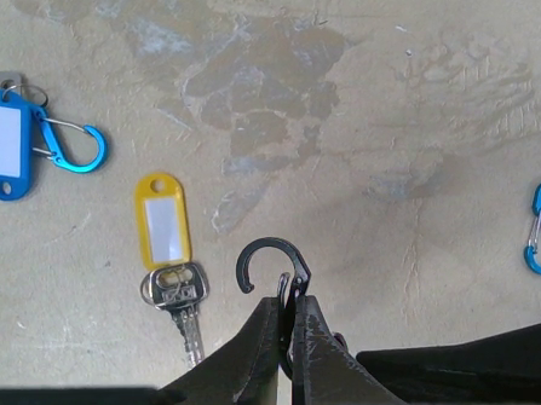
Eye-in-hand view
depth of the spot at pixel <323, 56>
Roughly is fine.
Roughly 24 centimetres
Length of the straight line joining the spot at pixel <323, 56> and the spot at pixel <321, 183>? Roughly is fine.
Roughly 6 centimetres
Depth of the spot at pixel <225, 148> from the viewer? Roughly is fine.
Roughly 23 centimetres
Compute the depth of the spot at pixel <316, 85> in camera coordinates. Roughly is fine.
Roughly 24 centimetres
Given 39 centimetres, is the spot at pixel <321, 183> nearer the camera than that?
Yep
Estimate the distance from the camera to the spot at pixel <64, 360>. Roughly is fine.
Roughly 22 centimetres
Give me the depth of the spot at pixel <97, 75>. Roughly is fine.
Roughly 23 centimetres
